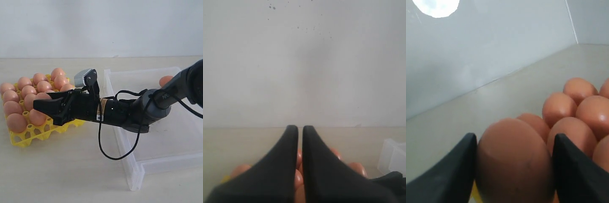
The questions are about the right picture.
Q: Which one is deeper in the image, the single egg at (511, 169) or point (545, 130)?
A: point (545, 130)
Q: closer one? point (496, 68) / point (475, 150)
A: point (475, 150)
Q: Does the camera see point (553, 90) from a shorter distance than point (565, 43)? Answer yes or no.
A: yes
